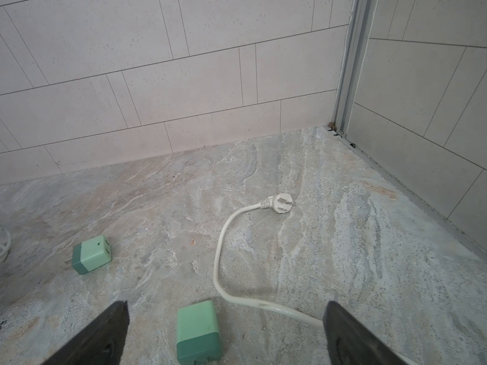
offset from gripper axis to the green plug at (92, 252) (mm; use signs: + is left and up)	183, -114
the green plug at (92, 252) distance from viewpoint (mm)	298
